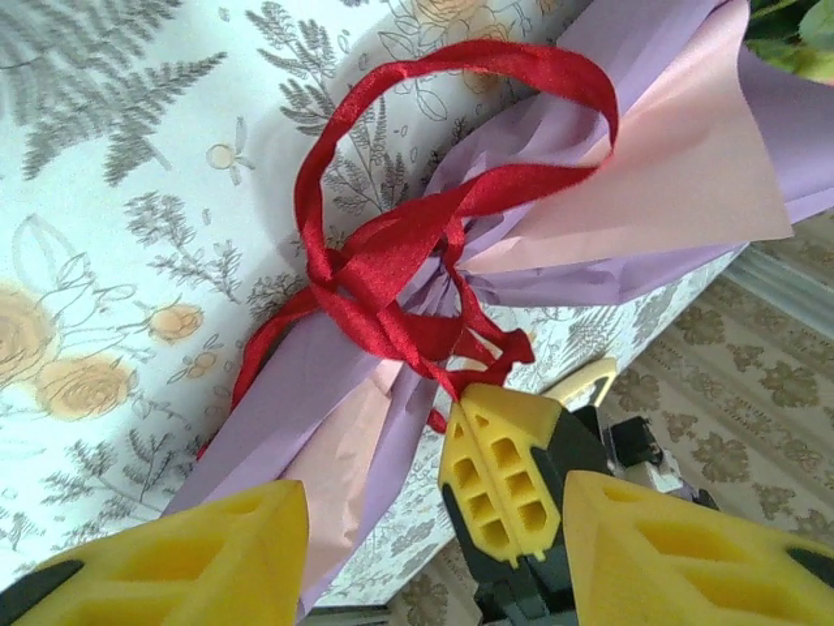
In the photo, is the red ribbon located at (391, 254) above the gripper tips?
Yes.

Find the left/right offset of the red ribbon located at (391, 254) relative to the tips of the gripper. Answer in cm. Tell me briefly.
About 1.2 cm left, I think.

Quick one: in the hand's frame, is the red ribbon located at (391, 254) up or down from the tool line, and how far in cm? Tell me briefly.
Should be 1.8 cm up.

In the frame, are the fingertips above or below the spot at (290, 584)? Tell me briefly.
The fingertips appear above the spot at (290, 584) in the frame.

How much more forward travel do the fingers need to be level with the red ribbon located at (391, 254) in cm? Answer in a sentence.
The red ribbon located at (391, 254) is 8.4 cm ahead.

